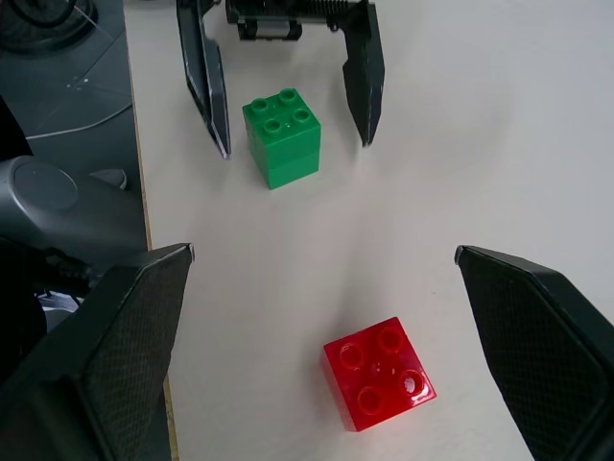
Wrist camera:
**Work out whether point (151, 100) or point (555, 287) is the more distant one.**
point (151, 100)

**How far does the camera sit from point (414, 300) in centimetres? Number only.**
17.7

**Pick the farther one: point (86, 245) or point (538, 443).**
point (86, 245)

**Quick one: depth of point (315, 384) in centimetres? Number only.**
15.9

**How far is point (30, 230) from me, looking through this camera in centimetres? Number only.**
33.9

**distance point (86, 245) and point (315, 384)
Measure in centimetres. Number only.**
31.3

